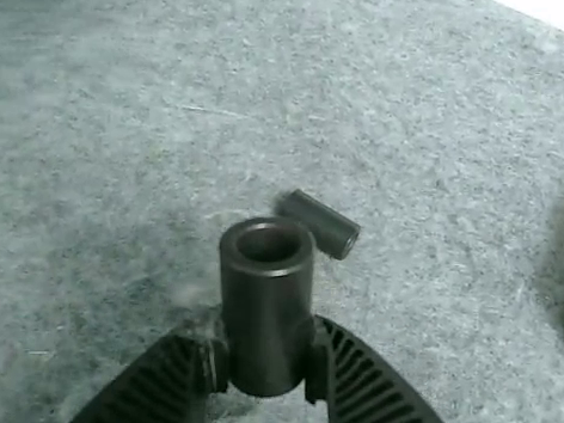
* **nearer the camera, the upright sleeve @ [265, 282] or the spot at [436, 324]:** upright sleeve @ [265, 282]
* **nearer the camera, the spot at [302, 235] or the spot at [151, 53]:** spot at [302, 235]
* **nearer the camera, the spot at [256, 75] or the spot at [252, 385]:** spot at [252, 385]
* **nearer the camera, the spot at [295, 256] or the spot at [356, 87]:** spot at [295, 256]
